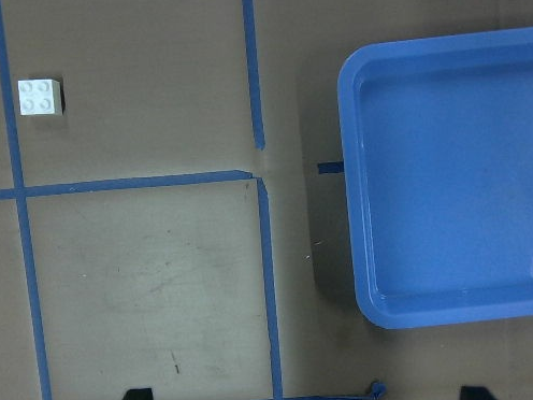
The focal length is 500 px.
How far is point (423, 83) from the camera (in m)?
0.485
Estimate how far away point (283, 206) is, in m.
0.503
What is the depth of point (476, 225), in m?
0.500
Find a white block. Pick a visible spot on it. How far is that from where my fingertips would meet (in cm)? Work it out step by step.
Where the fingertips would meet: at (308, 392), depth ≈ 16.0 cm
White block: at (39, 98), depth ≈ 47.6 cm
Ahead = object depth - fingertip depth = 47.6 - 16.0 = 31.6 cm
Right of the fingertips ≈ -23.3 cm
Down from the fingertips ≈ -16.8 cm
Total distance = sqrt(ahead^2 + right^2 + down^2) = sqrt(31.6^2 + (-23.3)^2 + (-16.8)^2) = 42.7 cm
